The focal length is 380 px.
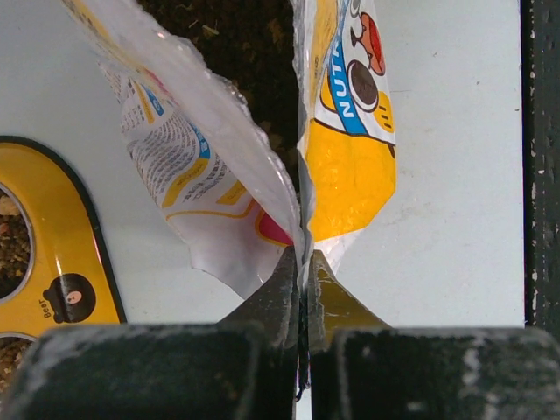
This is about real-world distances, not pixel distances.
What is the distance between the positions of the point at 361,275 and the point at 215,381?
34.7 cm

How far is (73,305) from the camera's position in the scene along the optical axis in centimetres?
40.1

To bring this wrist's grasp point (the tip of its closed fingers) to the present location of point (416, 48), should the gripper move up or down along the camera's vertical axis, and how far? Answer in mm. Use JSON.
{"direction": "up", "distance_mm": 162}

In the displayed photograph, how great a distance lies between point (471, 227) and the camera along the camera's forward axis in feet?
1.10

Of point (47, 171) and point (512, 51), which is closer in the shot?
point (512, 51)

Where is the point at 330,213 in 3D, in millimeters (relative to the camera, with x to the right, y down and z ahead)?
(19, 1, 142)

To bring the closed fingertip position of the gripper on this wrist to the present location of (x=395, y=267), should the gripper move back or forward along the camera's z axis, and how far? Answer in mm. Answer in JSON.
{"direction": "forward", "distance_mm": 206}

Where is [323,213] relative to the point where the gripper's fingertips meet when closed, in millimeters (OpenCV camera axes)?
(6, -17, -11)

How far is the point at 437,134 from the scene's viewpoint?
330 mm

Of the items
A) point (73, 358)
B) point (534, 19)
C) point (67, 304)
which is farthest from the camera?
point (67, 304)

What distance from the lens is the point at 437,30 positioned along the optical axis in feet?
1.05

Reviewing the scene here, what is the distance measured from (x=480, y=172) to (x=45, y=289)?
43.8cm

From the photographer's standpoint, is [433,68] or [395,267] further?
[395,267]

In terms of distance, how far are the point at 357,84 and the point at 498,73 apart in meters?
0.22

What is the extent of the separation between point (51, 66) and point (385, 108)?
15.03 inches

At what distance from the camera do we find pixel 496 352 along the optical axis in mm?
31

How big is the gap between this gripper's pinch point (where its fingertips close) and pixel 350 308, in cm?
6.3

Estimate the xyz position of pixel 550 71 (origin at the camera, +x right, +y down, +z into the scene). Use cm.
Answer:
(23.1, -11.9, 30.0)

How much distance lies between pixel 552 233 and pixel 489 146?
97 mm

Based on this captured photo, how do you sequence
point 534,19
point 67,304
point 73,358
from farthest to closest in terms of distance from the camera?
point 67,304, point 534,19, point 73,358

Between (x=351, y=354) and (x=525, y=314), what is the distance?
0.38 metres

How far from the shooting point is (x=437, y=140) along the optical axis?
33.1 centimetres

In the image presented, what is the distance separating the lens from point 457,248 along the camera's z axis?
33.9 centimetres

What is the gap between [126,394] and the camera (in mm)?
32

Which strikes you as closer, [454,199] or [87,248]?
[454,199]

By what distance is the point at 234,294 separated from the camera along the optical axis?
400 millimetres

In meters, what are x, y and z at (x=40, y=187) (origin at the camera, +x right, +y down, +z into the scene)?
(-0.241, -0.023, 0.400)
